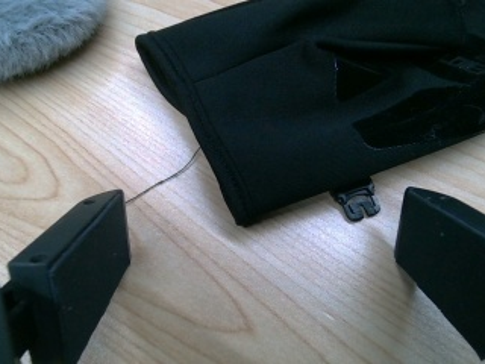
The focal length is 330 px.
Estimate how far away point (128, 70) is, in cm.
13.8
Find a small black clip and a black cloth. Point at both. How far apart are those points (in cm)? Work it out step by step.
Small black clip: pixel (356, 200), depth ≈ 10.7 cm
Black cloth: pixel (323, 88), depth ≈ 11.6 cm
Difference in the image plane ≈ 4.0 cm
Depth difference = 11.6 - 10.7 = 0.9 cm
Distance = sqrt(difference in the image plane^2 + depth difference^2) = sqrt(4.0^2 + 0.9^2) = 4.1 cm
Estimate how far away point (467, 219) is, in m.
0.07
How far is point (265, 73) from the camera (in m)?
0.12
